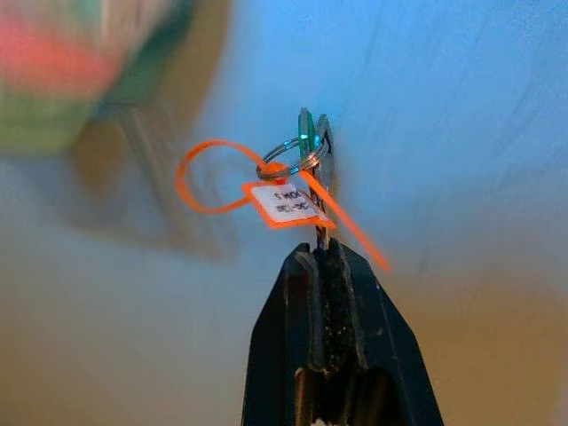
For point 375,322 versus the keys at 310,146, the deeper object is the keys at 310,146.
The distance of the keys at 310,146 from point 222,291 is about 9.1 centimeters.
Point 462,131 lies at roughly 10.5 centimeters from the camera.
